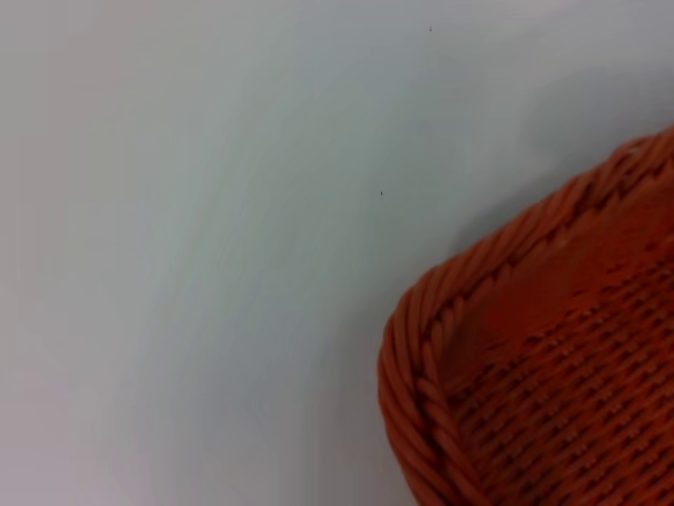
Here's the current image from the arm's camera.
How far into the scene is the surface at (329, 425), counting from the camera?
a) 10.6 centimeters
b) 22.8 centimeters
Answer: b
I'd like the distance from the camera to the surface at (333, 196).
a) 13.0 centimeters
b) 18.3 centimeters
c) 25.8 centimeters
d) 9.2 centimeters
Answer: c
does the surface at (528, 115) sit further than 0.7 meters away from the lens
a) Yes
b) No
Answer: b
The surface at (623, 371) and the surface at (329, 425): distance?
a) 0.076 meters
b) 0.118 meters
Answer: b
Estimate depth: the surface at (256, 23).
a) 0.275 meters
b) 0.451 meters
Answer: a
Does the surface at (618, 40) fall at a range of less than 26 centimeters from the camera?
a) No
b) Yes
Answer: a
